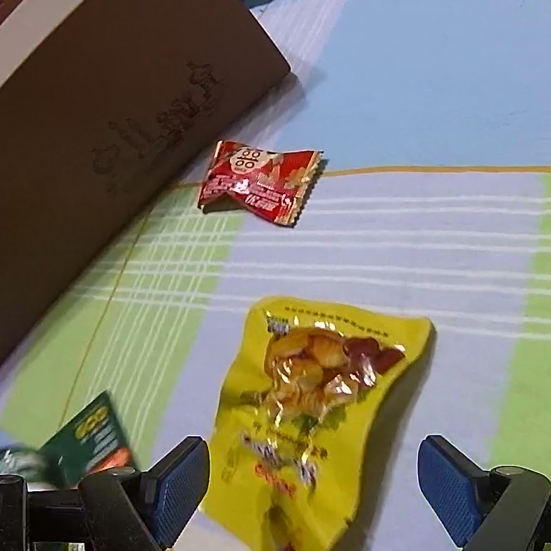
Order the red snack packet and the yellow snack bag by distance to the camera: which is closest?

yellow snack bag

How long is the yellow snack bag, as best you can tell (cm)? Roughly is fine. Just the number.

10

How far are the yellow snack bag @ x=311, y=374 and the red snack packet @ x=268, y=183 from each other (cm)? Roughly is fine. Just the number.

11

